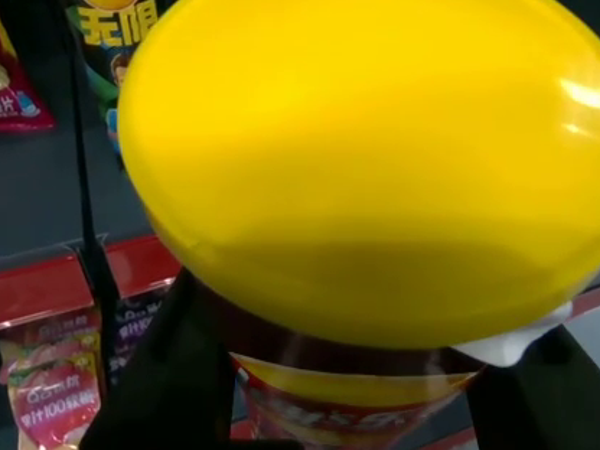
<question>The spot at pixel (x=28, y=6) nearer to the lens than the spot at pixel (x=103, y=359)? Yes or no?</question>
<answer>yes</answer>
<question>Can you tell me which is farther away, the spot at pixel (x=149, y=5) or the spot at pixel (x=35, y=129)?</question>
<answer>the spot at pixel (x=35, y=129)</answer>
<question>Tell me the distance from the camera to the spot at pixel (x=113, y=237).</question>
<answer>~33.3 cm</answer>
